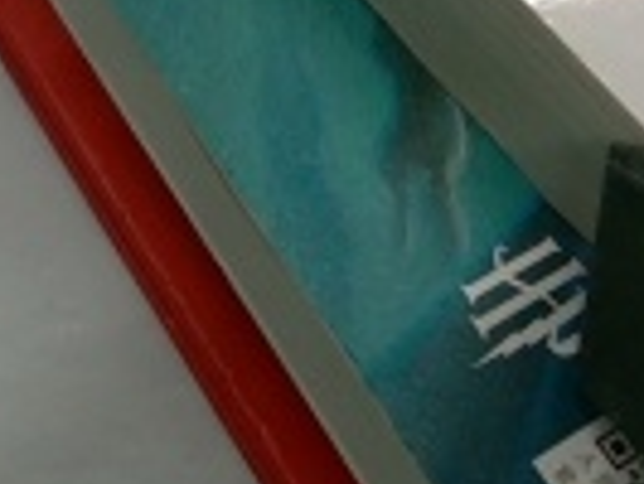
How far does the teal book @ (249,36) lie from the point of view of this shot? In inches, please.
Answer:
4.6
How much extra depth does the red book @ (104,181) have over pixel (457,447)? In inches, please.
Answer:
1.6
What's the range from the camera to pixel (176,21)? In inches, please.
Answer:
4.6
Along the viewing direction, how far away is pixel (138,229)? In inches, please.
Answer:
5.7
